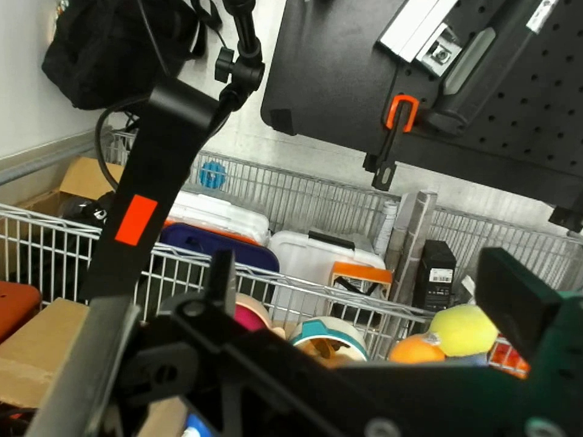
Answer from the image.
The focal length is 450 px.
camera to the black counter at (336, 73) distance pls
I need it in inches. 20 in
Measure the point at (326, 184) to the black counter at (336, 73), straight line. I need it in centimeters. 74 cm
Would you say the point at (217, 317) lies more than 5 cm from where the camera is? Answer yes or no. Yes
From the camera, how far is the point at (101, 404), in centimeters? 8 cm
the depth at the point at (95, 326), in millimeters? 104 mm
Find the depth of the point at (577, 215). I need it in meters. 0.56 m
